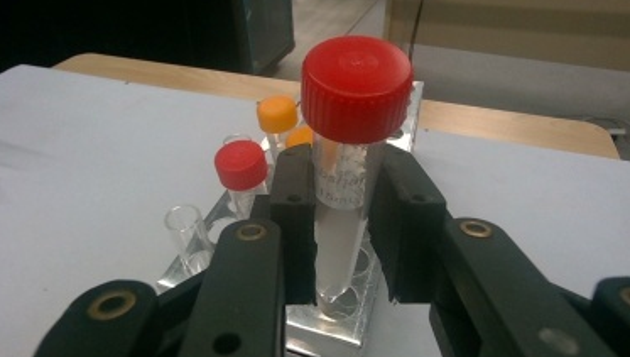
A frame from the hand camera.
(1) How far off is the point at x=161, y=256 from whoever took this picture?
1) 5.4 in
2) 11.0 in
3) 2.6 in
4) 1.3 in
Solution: 2)
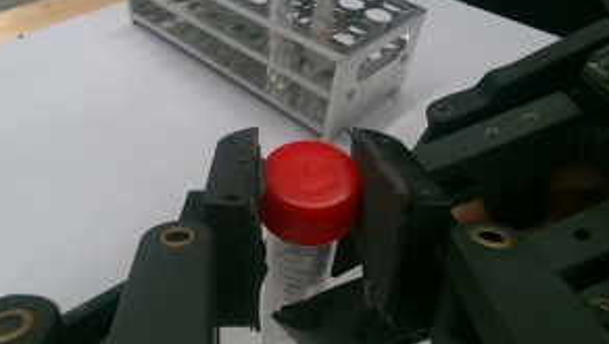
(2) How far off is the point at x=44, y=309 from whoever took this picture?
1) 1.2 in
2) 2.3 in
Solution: 2)
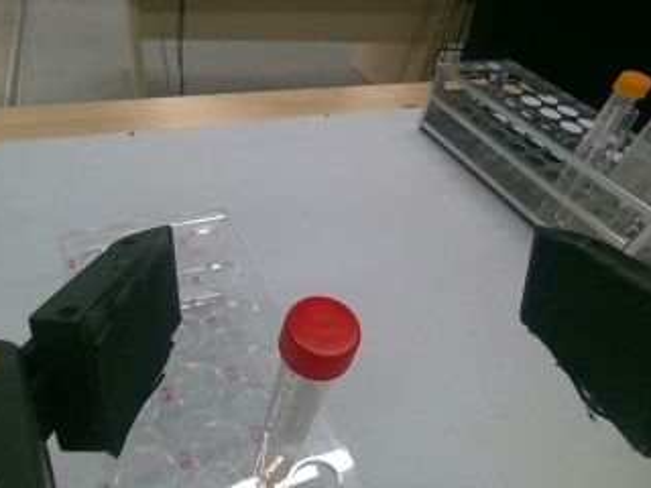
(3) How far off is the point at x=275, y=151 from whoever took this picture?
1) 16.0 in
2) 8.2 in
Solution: 1)
